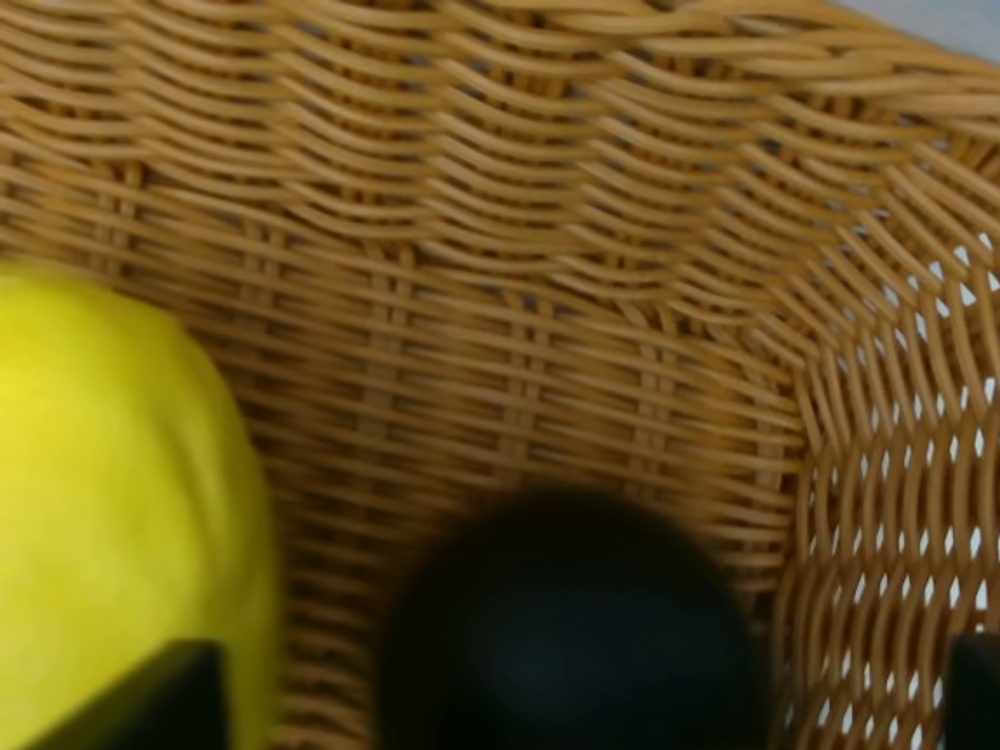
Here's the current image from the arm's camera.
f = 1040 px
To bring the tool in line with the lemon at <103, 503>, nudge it left.
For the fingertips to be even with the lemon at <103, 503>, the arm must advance 12 mm.
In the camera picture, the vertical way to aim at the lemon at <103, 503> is up.
